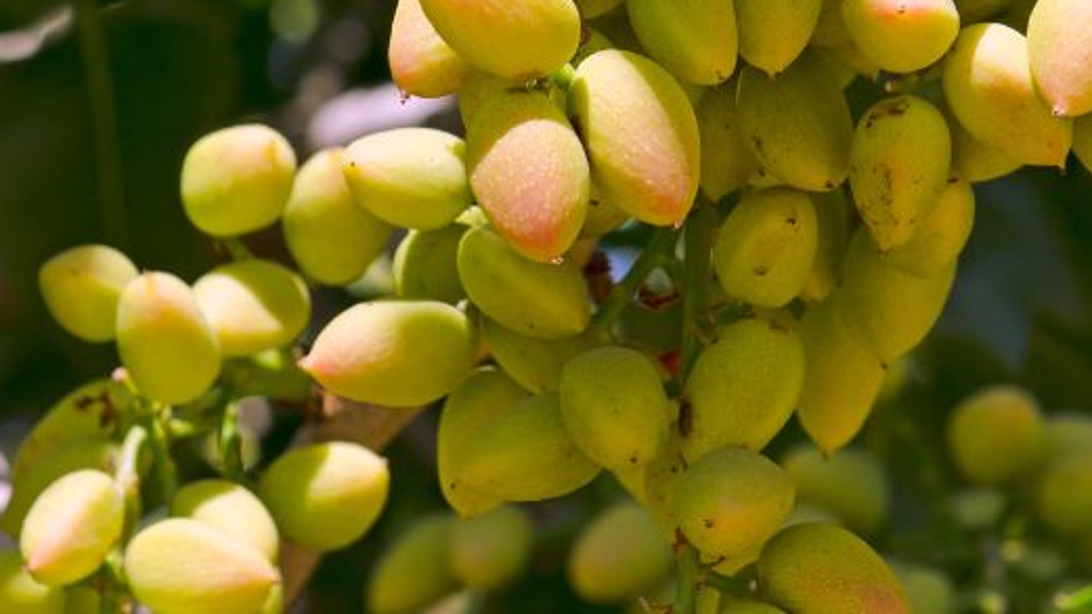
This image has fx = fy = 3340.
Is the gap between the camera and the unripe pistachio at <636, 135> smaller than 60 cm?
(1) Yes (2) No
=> 1
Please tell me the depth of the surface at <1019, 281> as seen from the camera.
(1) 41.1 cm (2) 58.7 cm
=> 2
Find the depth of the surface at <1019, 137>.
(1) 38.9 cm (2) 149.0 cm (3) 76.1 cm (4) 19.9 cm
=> 1
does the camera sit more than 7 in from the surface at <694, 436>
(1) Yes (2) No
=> 1
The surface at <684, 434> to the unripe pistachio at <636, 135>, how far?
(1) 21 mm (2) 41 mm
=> 2
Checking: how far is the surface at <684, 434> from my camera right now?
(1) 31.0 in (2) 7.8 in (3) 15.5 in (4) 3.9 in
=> 3
